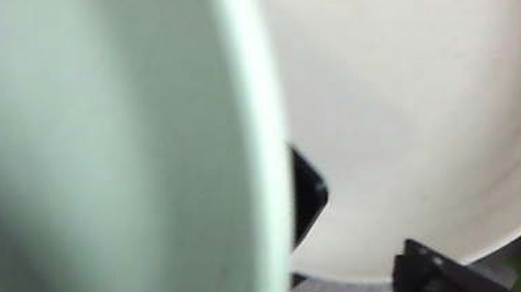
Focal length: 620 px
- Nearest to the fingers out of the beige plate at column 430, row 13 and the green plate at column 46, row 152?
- the green plate
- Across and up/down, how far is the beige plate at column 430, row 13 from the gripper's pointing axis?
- right: 8.1 cm, up: 3.6 cm
